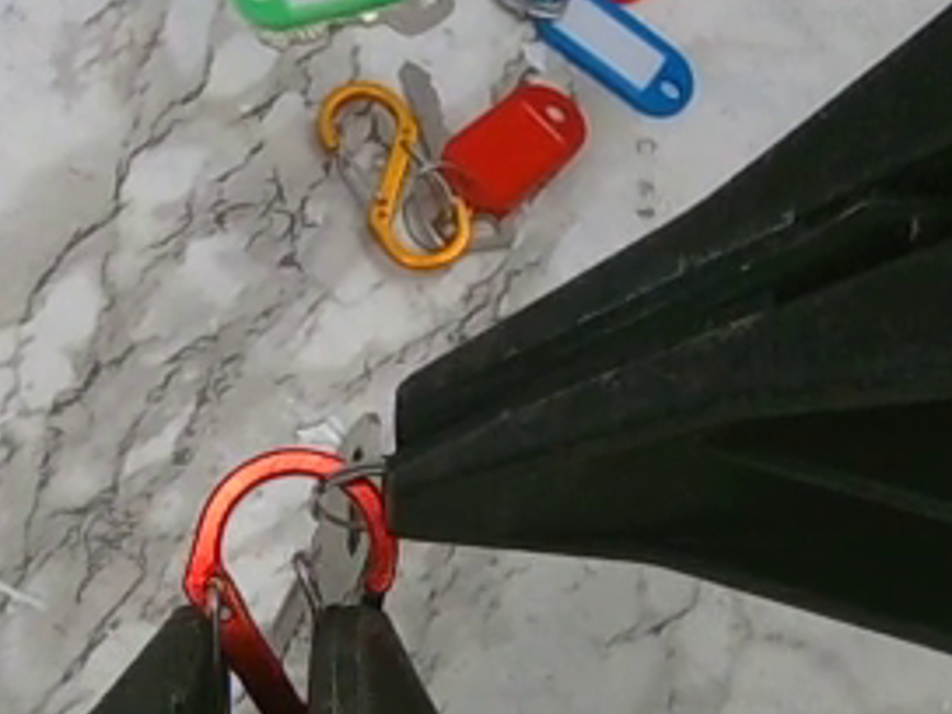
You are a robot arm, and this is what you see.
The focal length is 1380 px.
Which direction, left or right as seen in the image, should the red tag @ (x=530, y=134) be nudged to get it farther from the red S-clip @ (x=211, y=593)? right
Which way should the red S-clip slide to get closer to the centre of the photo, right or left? right
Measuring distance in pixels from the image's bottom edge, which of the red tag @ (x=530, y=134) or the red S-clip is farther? the red tag
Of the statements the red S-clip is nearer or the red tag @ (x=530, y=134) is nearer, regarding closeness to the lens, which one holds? the red S-clip is nearer
